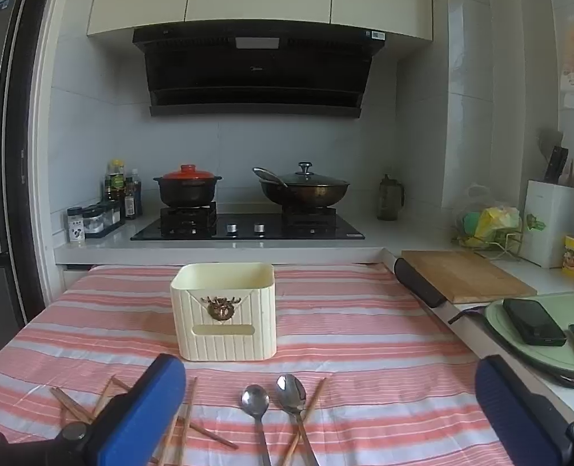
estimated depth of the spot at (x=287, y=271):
96.2cm
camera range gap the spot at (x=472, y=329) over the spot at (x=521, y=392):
44.8cm
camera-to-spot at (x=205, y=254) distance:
98.5cm
